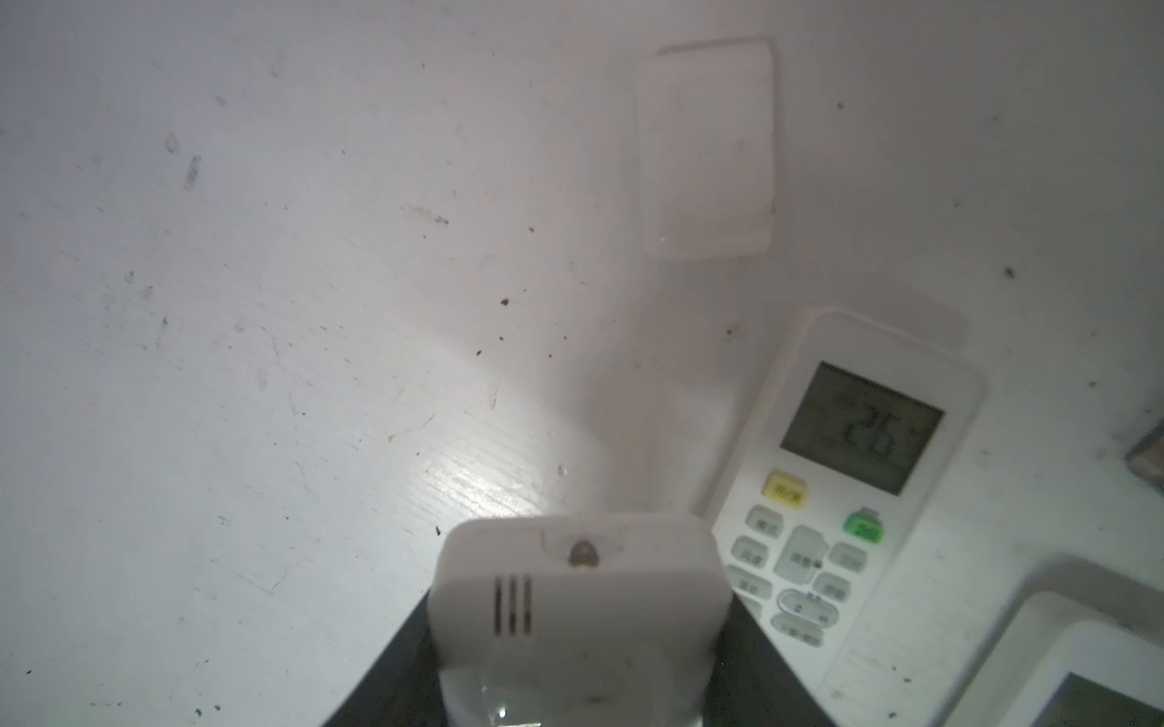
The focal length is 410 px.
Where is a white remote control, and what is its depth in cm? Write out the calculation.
Position in the image: (867, 404)
Opposite edges: (737, 442), (906, 537)
Size in the image = √((906 - 737)² + (537 - 442)²) = 194 px
Actual size ≈ 5.7 cm
Depth = focal length × actual size / size in the image = 410 × 5.7 / 194 = 12.0 cm
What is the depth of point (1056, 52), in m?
0.113
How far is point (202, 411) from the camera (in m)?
0.153
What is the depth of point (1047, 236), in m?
0.121
